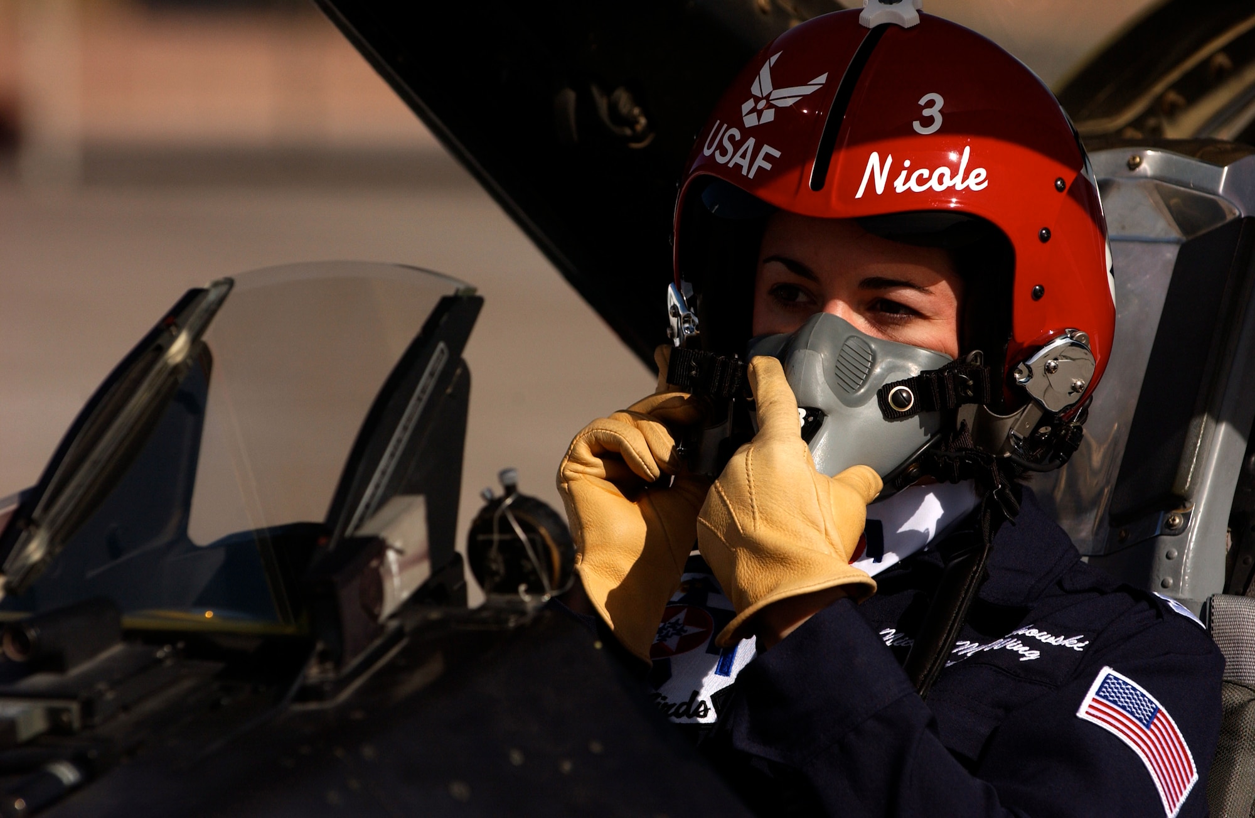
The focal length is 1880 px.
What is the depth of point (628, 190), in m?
1.49
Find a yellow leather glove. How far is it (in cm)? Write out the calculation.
Pixel: (632, 510)
Edge pixels: (625, 645), (660, 346)
Size in the image = √((660 − 625)² + (645 − 346)²) = 301 px
Actual size ≈ 17.9 cm
Depth = focal length × actual size ÷ size in the image = 1880 × 17.9 ÷ 301 = 111.8 cm
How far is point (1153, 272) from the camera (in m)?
1.36
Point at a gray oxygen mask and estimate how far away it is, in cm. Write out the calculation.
Pixel: (851, 393)
Edge pixels: (760, 335), (913, 456)
Size in the image = √((913 − 760)² + (456 − 335)²) = 195 px
Actual size ≈ 11.6 cm
Depth = focal length × actual size ÷ size in the image = 1880 × 11.6 ÷ 195 = 111.8 cm
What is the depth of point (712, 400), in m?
1.17
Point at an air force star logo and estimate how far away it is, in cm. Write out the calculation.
Pixel: (773, 94)
Edge pixels: (740, 112), (826, 71)
Size in the image = √((826 − 740)² + (112 − 71)²) = 95 px
Actual size ≈ 6.0 cm
Depth = focal length × actual size ÷ size in the image = 1880 × 6.0 ÷ 95 = 118.7 cm
